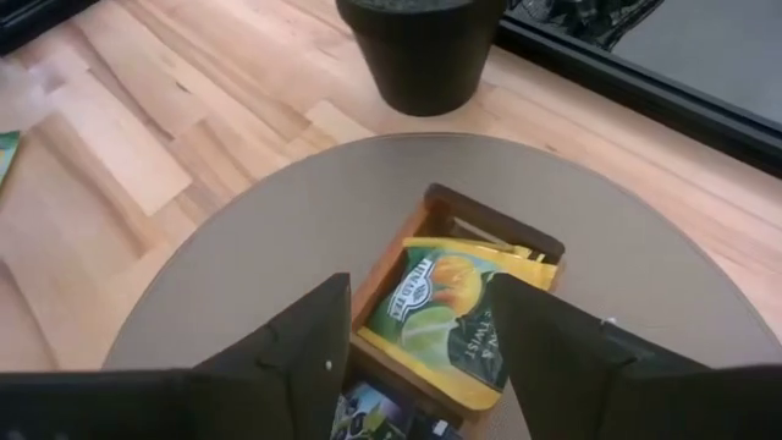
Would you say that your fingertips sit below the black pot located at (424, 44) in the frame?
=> yes
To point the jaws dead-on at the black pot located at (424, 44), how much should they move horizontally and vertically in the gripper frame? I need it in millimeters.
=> 11 mm to the right, then 71 mm up
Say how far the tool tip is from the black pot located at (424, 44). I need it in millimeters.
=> 171 mm
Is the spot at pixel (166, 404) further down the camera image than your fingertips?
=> yes
